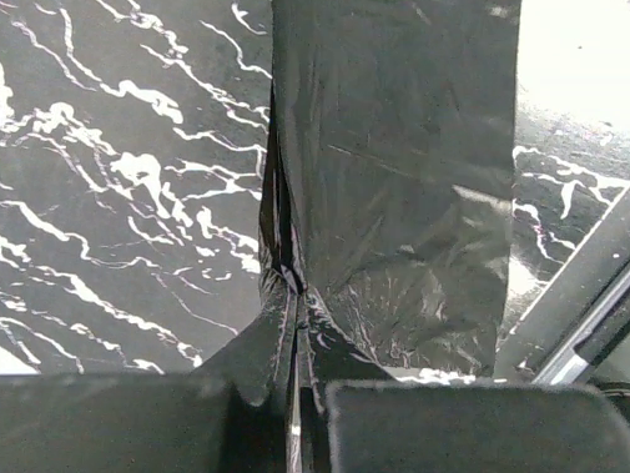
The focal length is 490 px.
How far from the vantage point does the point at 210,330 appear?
15.43 inches

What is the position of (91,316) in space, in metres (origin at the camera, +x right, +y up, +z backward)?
(-0.194, -0.069, -0.417)

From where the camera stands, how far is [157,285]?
0.39 metres

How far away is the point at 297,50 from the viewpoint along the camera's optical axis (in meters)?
0.30

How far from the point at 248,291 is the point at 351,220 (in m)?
0.10

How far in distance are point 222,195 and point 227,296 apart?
0.263 feet

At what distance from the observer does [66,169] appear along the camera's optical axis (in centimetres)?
38.1

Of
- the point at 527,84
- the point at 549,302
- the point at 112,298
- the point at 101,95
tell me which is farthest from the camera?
the point at 112,298

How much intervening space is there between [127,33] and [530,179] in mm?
290

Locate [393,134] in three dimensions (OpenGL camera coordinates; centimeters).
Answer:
(5.0, 6.5, -31.0)

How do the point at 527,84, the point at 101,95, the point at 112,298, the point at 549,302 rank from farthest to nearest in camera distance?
the point at 112,298 > the point at 101,95 > the point at 549,302 > the point at 527,84

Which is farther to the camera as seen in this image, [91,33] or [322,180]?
[91,33]

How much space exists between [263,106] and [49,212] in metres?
0.21

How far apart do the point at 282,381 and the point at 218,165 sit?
28.9 cm

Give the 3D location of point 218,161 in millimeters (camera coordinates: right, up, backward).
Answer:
(-70, 54, -350)

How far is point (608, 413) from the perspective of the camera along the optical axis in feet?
0.11

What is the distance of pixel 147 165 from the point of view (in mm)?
364

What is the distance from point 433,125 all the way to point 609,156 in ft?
0.34

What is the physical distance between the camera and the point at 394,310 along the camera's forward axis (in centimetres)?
33.6

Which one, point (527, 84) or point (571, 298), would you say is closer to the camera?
point (527, 84)

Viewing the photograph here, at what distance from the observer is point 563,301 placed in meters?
0.33

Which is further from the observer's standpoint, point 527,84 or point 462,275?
point 462,275

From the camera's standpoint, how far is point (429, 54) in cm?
29.4
